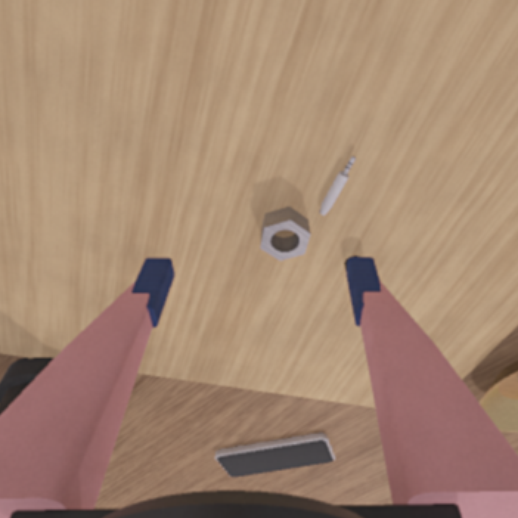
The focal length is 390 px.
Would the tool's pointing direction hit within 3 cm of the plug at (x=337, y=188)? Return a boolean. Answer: false
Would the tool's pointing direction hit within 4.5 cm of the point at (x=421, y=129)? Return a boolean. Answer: false
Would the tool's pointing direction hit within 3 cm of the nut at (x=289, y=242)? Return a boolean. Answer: false
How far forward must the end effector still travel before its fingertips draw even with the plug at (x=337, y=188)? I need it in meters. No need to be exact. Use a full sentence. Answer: In the gripper's forward direction, the gap from the tips to the plug at (x=337, y=188) measures 0.11 m.
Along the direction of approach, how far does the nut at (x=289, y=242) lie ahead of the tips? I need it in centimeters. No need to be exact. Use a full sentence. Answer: Measured along the approach axis, the fingertips are short of the nut at (x=289, y=242) by 11 cm.
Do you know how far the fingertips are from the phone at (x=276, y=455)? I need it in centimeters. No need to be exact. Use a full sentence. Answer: The distance separating the phone at (x=276, y=455) from the fingertips is 43 cm.
